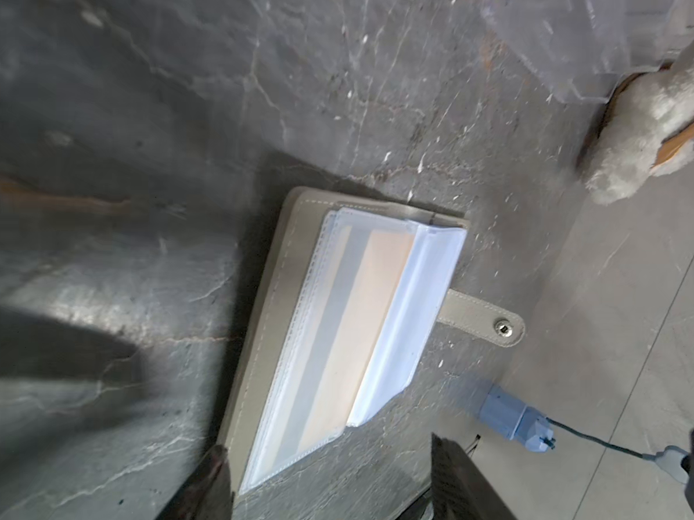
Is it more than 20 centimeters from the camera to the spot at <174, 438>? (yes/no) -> no
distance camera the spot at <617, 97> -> Close to 51.8 centimeters.
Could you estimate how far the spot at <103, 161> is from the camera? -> That's 6.9 centimeters.
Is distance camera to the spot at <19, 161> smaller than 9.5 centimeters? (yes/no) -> yes
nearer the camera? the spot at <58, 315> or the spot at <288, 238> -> The spot at <58, 315> is nearer.
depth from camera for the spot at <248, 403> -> Roughly 11.9 centimeters from the viewpoint.
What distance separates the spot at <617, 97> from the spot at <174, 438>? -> That's roughly 62.3 centimeters.
